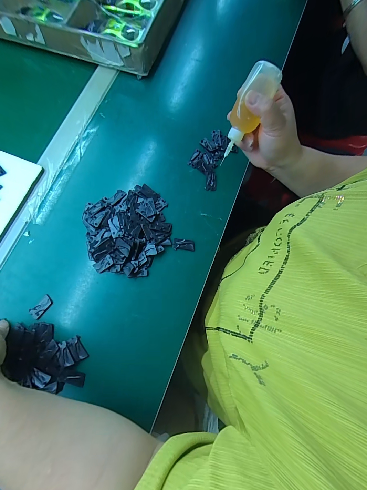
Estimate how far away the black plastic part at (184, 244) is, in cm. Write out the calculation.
Endpoints: (172, 243), (194, 246)
True span ≈ 3.6 cm
Span in the image = sqrt((194 - 172)^2 + (246 - 243)^2) = 22 px
Focal length ≈ 220 px
Depth = focal length * true span / span in the image = 220 * 3.6 / 22 = 36.0 cm
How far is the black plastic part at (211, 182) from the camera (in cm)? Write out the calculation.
Endpoints: (212, 171), (210, 191)
True span ≈ 3.4 cm
Span in the image = sqrt((212 - 210)^2 + (191 - 171)^2) = 20 px
Depth = focal length * true span / span in the image = 220 * 3.4 / 20 = 37.4 cm
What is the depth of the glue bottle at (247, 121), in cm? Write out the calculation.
Endpoints: (273, 64), (220, 164)
True span ≈ 14.8 cm
Span in the image = sqrt((273 - 220)^2 + (164 - 64)^2) = 113 px
Depth = focal length * true span / span in the image = 220 * 14.8 / 113 = 28.8 cm
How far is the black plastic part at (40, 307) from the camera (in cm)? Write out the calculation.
Endpoints: (31, 316), (51, 298)
True span ≈ 3.9 cm
Span in the image = sqrt((51 - 31)^2 + (316 - 298)^2) = 27 px
Depth = focal length * true span / span in the image = 220 * 3.9 / 27 = 31.8 cm
